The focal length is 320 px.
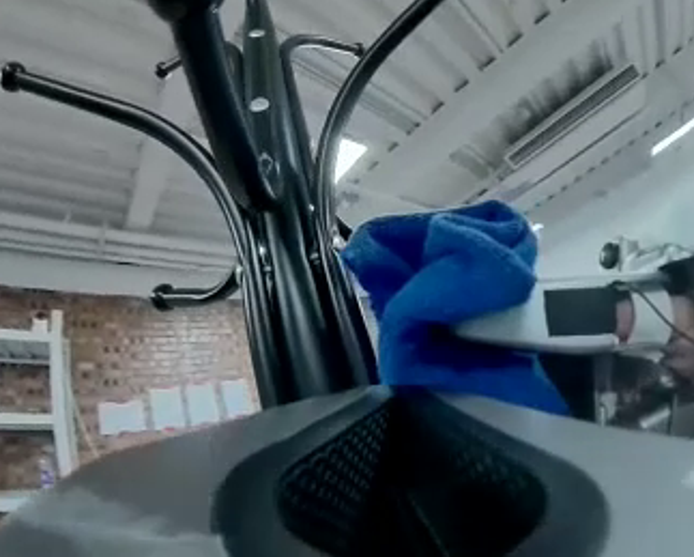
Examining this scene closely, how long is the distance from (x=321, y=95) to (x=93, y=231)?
5.829 ft

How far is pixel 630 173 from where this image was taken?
10.521ft

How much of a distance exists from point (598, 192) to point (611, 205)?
0.858 feet

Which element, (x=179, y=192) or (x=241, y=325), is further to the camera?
(x=241, y=325)

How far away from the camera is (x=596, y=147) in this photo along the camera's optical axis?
2.27 metres

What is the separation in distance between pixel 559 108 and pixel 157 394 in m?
3.99

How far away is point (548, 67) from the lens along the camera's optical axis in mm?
1571

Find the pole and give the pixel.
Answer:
(263, 201)

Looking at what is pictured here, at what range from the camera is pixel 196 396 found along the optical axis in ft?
8.03

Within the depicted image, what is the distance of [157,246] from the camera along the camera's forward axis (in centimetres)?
224.3

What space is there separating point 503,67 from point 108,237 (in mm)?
2969

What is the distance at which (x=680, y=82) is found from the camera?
1.84 m

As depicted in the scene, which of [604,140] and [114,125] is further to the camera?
[604,140]

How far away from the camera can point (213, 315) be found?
111.05 inches

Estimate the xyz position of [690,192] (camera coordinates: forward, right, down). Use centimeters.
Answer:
(264.8, 431.2, -92.7)

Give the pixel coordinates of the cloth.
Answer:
[445, 274]

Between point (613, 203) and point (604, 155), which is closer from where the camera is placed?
point (604, 155)

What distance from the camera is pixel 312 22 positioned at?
1341 mm

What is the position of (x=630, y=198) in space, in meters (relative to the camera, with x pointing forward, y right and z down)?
(3.259, 3.765, -0.952)
